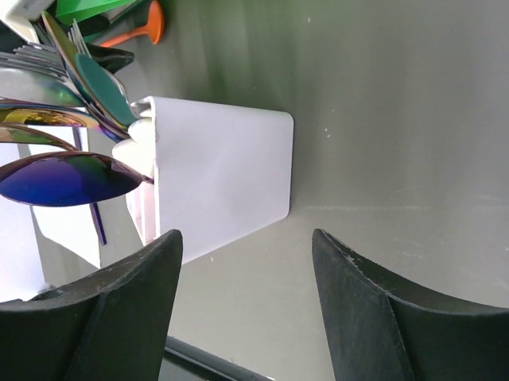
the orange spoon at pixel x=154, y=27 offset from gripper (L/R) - left: 101 millimetres
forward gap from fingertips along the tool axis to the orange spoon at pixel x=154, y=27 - 265 millimetres
